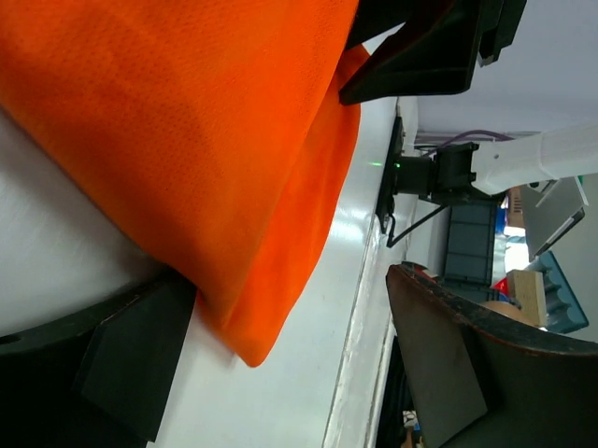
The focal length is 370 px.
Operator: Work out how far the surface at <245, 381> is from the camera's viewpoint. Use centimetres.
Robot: 21.1 centimeters.
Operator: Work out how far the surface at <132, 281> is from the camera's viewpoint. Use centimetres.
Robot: 12.3 centimeters.
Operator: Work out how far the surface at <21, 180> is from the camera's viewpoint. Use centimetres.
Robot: 8.7 centimeters.
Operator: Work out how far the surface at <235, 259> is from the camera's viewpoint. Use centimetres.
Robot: 12.7 centimeters.
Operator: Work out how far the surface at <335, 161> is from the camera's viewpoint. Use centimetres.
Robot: 23.7 centimeters.
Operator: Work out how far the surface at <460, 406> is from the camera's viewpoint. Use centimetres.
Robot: 7.7 centimeters.
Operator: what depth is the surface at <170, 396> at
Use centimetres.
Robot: 15.0 centimeters.
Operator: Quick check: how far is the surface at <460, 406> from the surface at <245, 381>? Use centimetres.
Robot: 15.8 centimeters.
